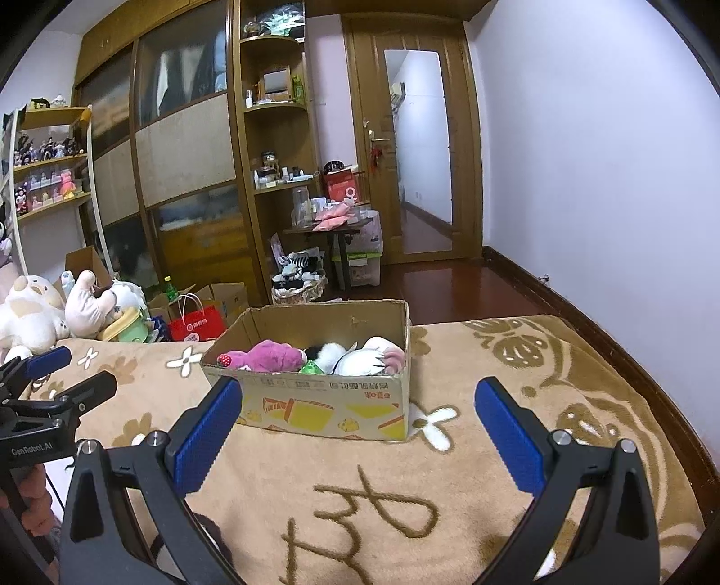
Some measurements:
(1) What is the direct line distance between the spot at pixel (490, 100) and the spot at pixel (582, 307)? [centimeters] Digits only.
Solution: 151.6
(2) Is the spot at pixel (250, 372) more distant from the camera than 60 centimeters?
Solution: no
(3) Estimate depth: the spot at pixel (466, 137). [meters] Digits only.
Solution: 1.656
